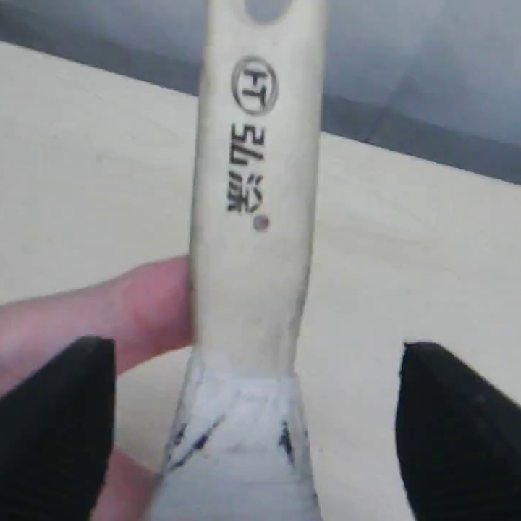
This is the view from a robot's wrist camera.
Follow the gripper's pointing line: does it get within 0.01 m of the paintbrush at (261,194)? No.
